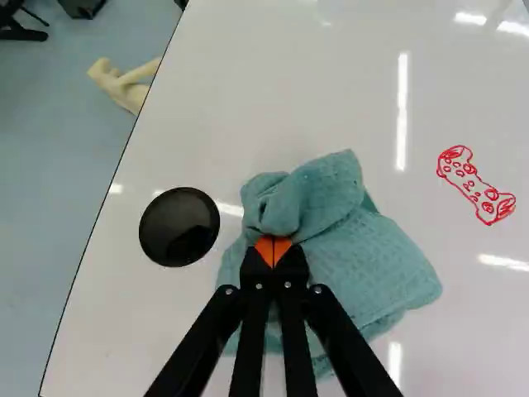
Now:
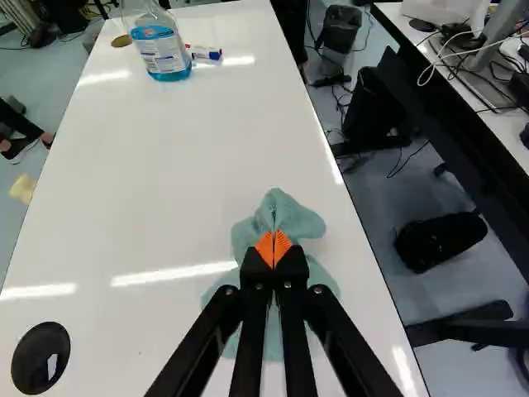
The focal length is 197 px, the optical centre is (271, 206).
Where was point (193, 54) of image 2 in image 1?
out of view
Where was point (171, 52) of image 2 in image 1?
out of view
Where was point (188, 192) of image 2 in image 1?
[375, 86]
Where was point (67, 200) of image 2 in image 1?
[216, 55]
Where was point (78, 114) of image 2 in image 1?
out of view
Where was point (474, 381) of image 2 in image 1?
out of view
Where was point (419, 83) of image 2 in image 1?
out of view
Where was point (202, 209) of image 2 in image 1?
[394, 112]
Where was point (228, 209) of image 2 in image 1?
[429, 123]
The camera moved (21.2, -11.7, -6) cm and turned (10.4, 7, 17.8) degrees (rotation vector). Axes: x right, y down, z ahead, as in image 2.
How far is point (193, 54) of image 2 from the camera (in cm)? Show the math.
Match in image 1: out of view, so can't triangulate
Estimated depth ≈ 55.1 cm
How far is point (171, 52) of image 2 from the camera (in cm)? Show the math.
Match in image 1: out of view, so can't triangulate
Estimated depth ≈ 45.6 cm
